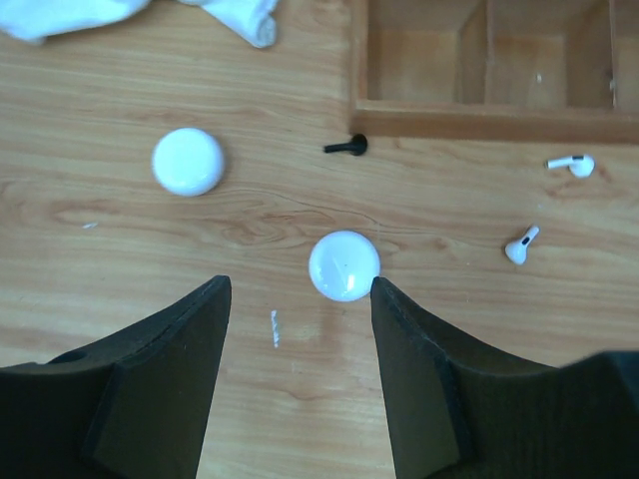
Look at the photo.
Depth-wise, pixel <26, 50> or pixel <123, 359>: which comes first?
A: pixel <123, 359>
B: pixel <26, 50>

A

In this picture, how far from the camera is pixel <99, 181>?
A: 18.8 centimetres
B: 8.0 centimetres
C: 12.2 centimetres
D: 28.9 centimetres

D

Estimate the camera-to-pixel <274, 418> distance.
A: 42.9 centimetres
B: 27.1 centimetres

B

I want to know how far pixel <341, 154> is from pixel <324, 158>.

1.3 centimetres

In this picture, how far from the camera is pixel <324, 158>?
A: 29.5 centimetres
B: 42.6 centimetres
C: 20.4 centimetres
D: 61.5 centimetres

A

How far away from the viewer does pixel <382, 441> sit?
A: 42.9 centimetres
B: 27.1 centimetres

B

